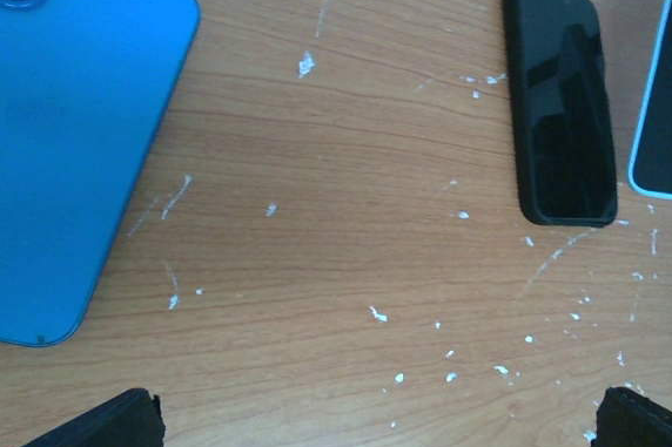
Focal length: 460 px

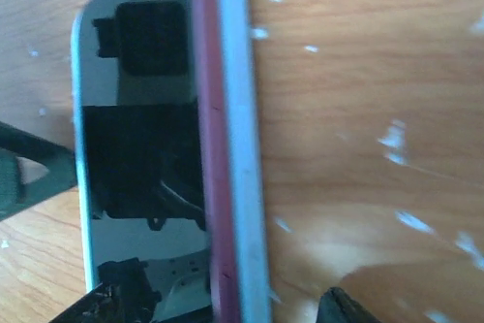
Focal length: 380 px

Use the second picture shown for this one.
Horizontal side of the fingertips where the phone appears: left
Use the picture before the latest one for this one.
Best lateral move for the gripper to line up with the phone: right.
